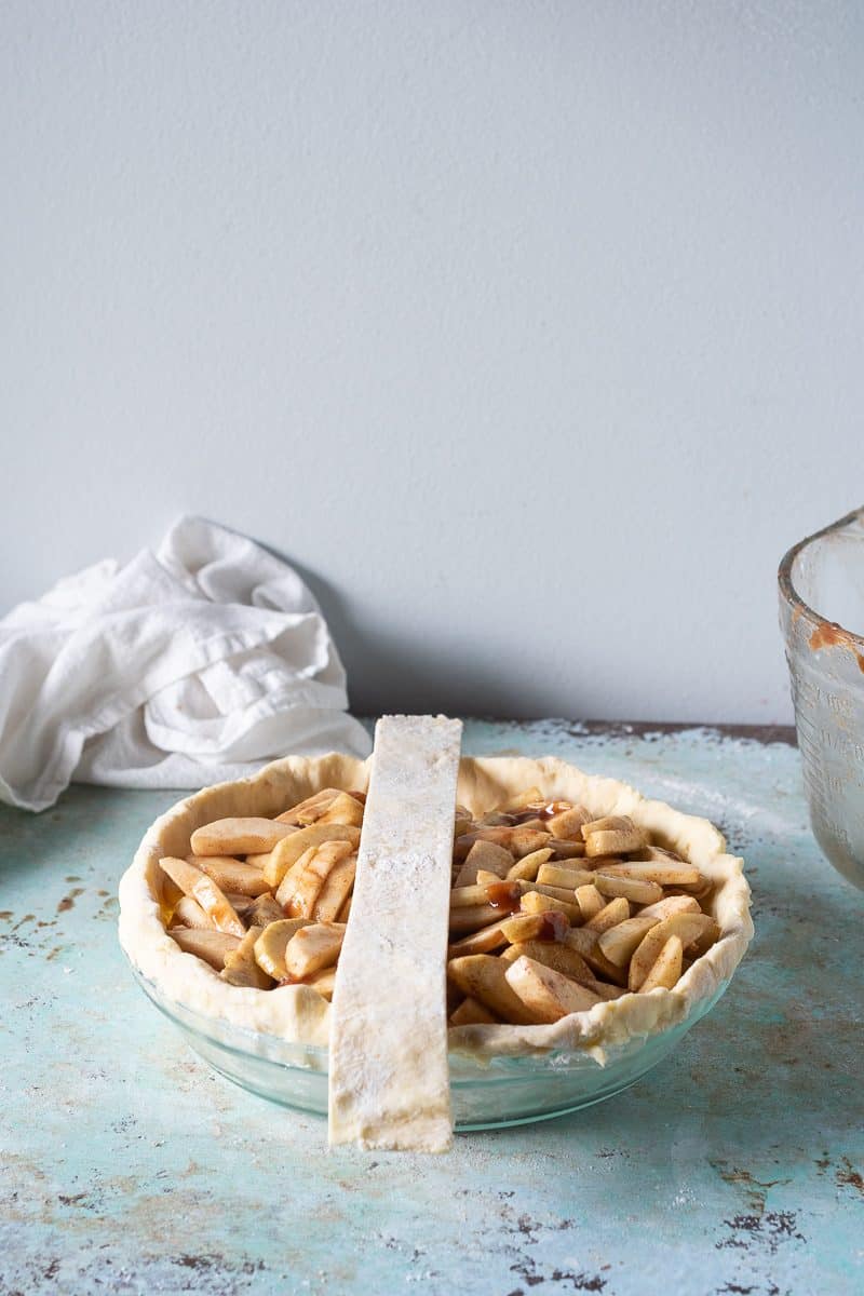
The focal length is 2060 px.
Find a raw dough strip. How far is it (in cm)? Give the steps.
Pixel: (400, 948)
Opposite edges: (383, 1147), (415, 715)
Size in pixels = √((415 − 383)² + (1147 − 715)²) = 433 px
Physical size ≈ 16.1 cm
Distance from the camera = focal length × physical size ÷ size in pixels = 2060 × 16.1 ÷ 433 = 76.6 cm
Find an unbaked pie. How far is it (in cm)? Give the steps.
Pixel: (395, 971)
Opposite edges: (125, 914), (747, 914)
Size in pixels = 747 − 125 = 622 px
Physical size ≈ 24.9 cm
Distance from the camera = focal length × physical size ÷ size in pixels = 2060 × 24.9 ÷ 622 = 82.5 cm
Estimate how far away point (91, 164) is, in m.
1.10
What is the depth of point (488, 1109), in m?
0.79
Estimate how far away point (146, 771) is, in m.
1.10
